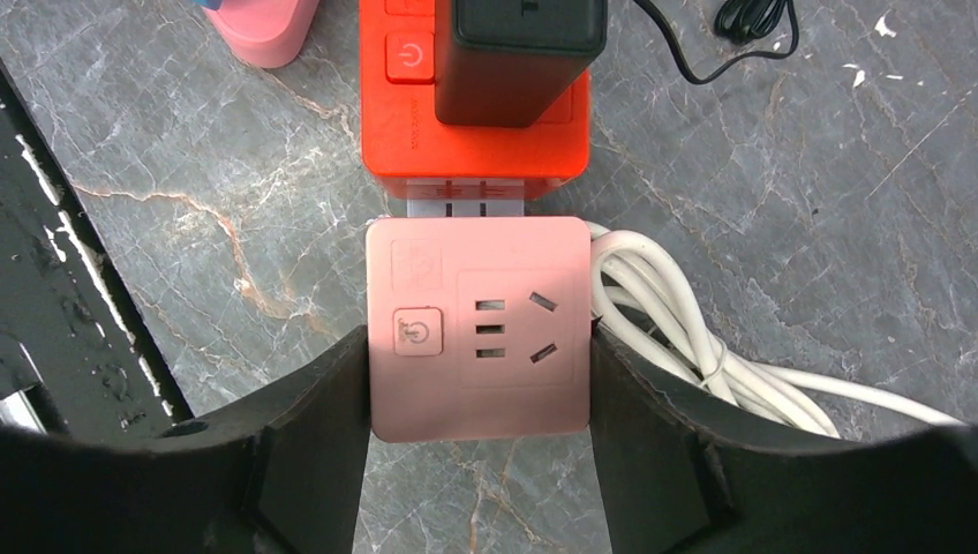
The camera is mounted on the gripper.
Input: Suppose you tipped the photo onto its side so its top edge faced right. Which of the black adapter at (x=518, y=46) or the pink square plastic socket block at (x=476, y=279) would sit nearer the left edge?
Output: The pink square plastic socket block
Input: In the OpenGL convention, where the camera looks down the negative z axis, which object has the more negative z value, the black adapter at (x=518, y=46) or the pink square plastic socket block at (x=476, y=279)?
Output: The pink square plastic socket block
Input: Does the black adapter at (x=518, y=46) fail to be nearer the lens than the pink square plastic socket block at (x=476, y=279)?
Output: No
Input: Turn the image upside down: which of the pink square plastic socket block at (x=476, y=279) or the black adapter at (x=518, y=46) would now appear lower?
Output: The black adapter
